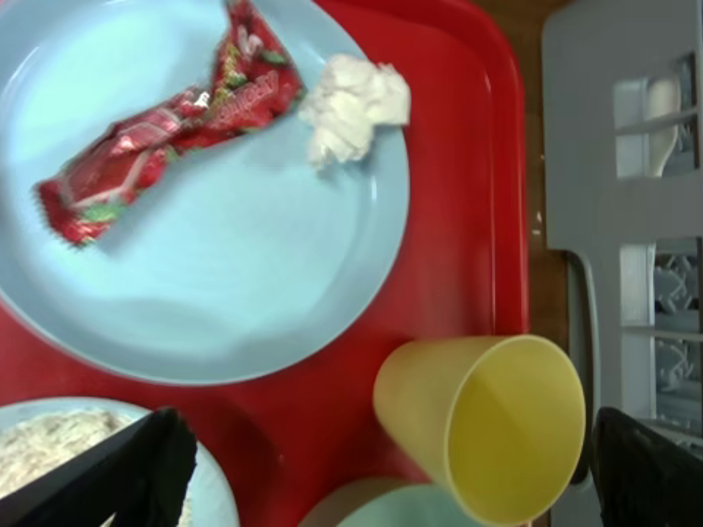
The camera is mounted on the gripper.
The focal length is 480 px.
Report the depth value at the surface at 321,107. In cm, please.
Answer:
22.4
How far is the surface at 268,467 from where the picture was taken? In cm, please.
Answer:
23.3
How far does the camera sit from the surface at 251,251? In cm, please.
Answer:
23.0
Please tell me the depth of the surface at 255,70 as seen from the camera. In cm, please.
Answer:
21.8
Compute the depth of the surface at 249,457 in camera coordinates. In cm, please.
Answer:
22.9
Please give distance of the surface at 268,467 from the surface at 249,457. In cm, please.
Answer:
1.1
